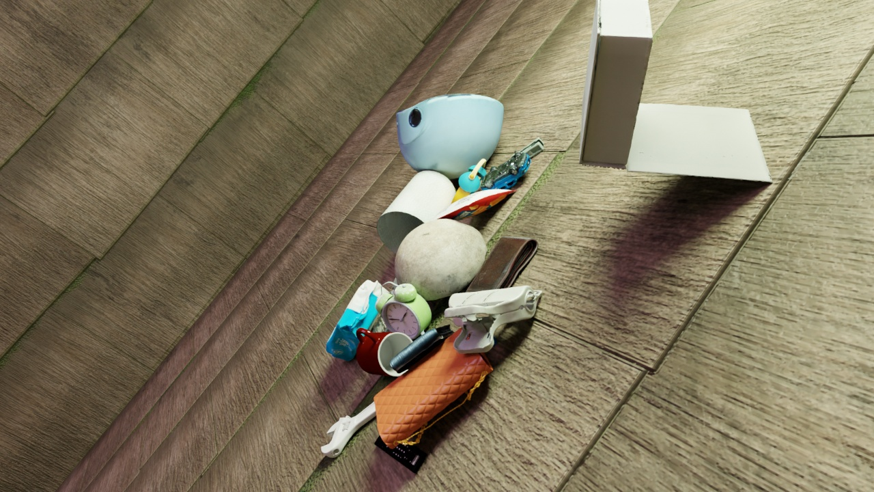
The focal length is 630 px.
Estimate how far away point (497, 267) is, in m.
1.00
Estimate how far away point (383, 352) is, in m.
1.03
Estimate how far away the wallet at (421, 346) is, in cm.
95.5
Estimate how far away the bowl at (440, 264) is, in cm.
112.3
